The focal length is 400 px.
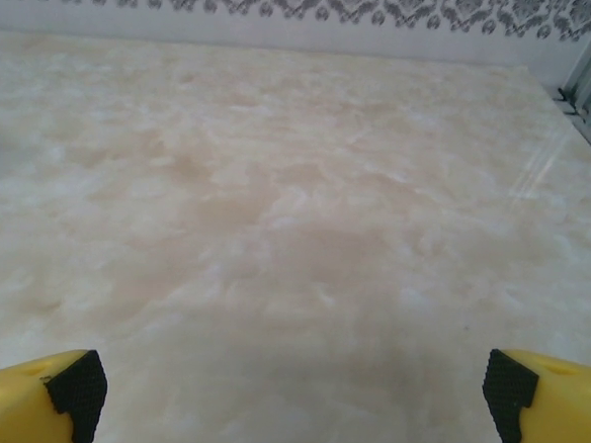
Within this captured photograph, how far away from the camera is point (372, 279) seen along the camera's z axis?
0.766 feet

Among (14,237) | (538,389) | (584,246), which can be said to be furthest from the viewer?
(584,246)

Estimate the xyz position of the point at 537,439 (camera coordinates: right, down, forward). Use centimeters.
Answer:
(4.6, 4.2, 7.6)

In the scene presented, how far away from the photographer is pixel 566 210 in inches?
11.29

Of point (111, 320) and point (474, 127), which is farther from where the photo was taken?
point (474, 127)

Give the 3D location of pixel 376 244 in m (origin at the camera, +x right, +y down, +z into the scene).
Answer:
(0.052, 0.014, 0.254)

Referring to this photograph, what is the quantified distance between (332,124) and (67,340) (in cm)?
25.5

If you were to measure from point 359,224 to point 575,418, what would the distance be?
0.662 feet

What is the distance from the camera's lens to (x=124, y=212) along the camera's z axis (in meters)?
0.259

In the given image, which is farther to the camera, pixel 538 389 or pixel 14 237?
pixel 14 237

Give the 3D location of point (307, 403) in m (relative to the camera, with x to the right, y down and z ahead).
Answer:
(0.005, 0.083, 0.182)

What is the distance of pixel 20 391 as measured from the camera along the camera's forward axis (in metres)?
0.070

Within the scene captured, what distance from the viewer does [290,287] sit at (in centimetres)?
22.7

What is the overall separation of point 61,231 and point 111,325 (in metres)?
0.081

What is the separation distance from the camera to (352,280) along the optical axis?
23.3 cm

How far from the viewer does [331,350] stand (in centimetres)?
20.1

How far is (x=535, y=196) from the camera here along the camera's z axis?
29.6 cm

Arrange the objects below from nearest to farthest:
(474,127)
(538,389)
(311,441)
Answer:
1. (538,389)
2. (311,441)
3. (474,127)

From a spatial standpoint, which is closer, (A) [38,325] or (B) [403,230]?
(A) [38,325]

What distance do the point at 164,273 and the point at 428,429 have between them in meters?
0.157

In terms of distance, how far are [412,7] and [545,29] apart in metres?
0.152

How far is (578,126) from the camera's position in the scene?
424 millimetres

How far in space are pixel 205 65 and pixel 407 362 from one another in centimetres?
35.0
